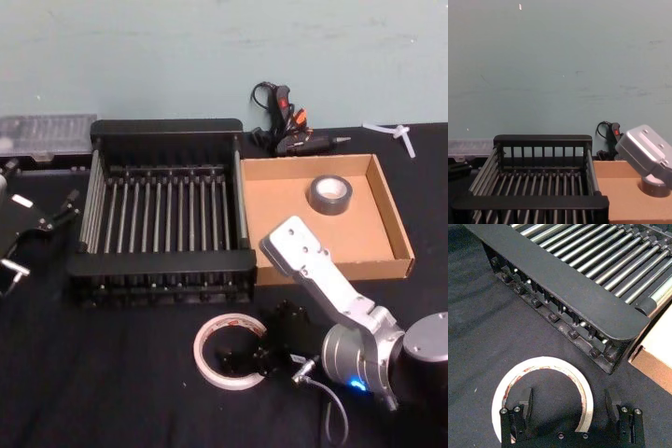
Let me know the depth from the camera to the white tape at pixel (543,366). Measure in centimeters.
19.4 cm
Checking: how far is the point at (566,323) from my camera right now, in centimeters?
21.0 cm
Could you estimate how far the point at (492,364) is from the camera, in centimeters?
20.2 cm
